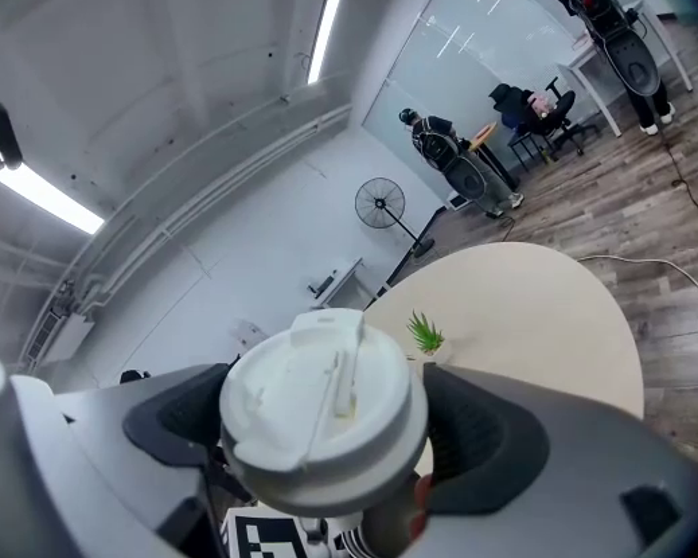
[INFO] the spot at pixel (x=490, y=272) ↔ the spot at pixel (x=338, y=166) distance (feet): 11.2
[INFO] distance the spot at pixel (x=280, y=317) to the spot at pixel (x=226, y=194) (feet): 6.0
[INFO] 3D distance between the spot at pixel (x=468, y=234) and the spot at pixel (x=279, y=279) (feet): 8.2
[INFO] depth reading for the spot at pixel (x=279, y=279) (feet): 8.6
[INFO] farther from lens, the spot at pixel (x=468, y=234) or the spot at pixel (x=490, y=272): spot at pixel (x=468, y=234)
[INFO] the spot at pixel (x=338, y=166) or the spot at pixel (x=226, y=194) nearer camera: spot at pixel (x=226, y=194)
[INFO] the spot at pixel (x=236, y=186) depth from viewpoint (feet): 7.7
